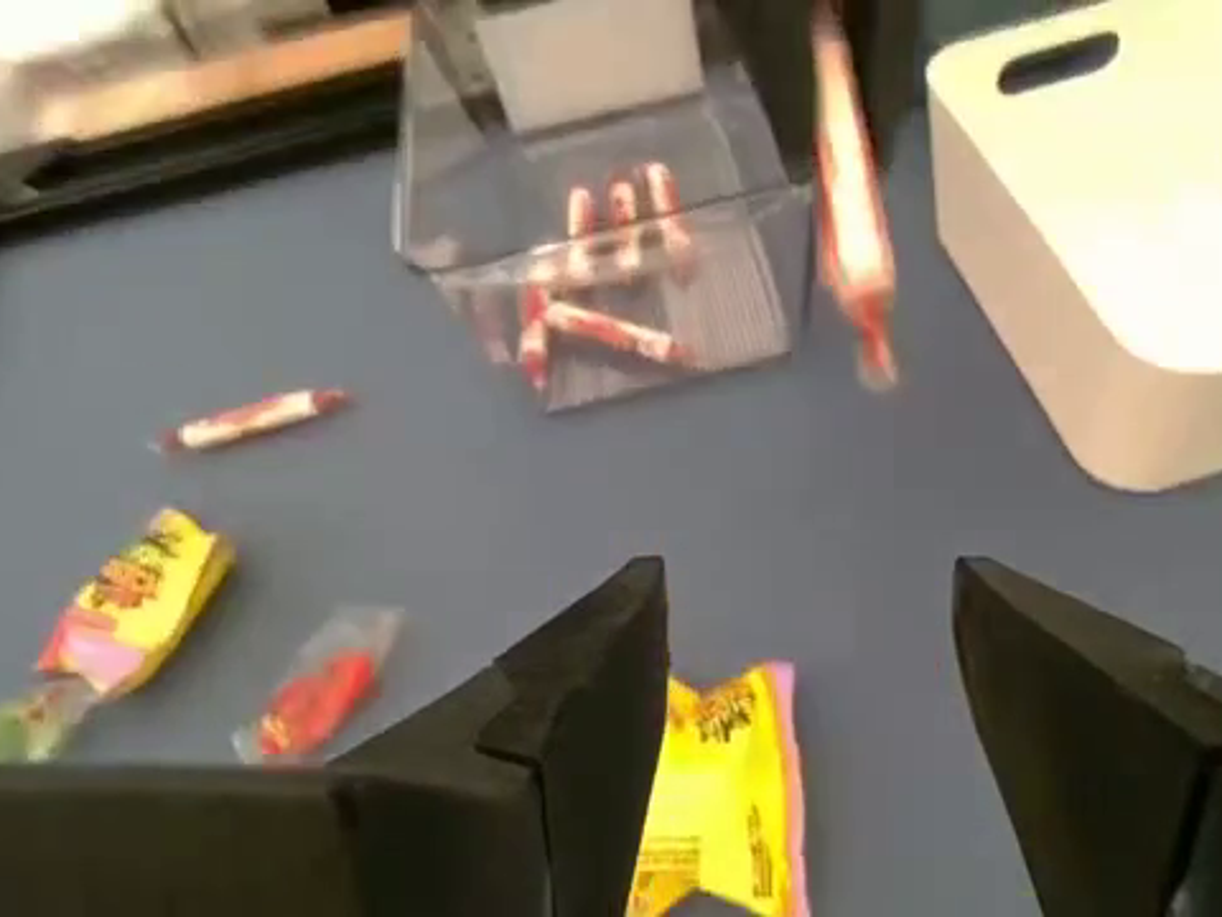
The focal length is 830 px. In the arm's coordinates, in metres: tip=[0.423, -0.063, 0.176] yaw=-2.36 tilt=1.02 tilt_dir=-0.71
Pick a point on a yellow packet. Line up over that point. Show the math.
Yellow packet: at (709, 790)
Going straight down, the gripper lands at: (851, 889)
Gap right in the image ≈ -0.040 m
Gap up in the image ≈ 0.023 m
Image right, in the arm's axes = (cos(yaw), sin(yaw)) = (cos(-2.36), sin(-2.36)) = (-0.710, -0.704)
Image up, in the arm's axes = (-sin(yaw), cos(yaw)) = (0.704, -0.710)
Move = gap right × image right + gap up × image up = -0.040 × (-0.710, -0.704) + 0.023 × (0.704, -0.710) = (0.045, 0.012) m
Goal = tip + move = (0.423, -0.063) + (0.045, 0.012) = (0.468, -0.051) m
Length of the move = √(0.045² + 0.012²) = 0.047 m
Already lined up (within 0.02 m)? 0.047 ≥ 0.02, so no
